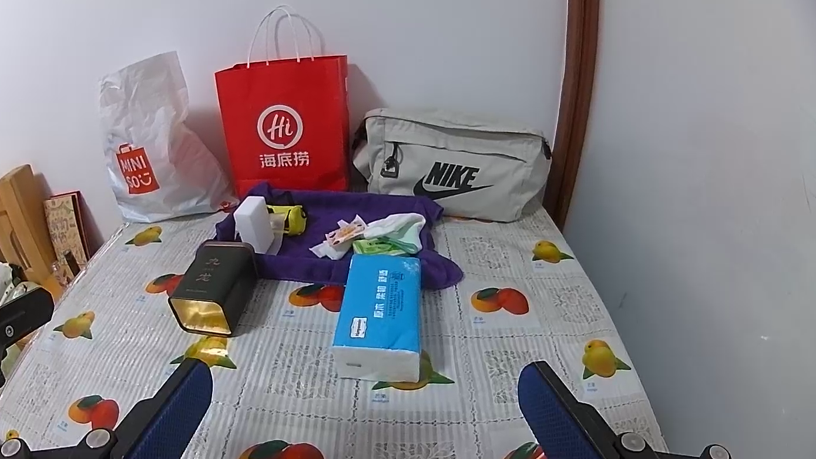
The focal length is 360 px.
Question: Does the blue tissue pack need a smaller clear spot on the shelf than the white MINISO plastic bag near (164, 172) before the robot sets it down?
1. yes
2. no
Answer: 1. yes

Question: If a lidar swept both from the same distance, which of the white MINISO plastic bag near (164, 172) or the blue tissue pack would it hit with more beams?
1. the white MINISO plastic bag
2. the blue tissue pack
Answer: 1. the white MINISO plastic bag

Question: If this photo were mirrored left to right, would the white MINISO plastic bag near (164, 172) end up on the left half?
1. yes
2. no
Answer: 2. no

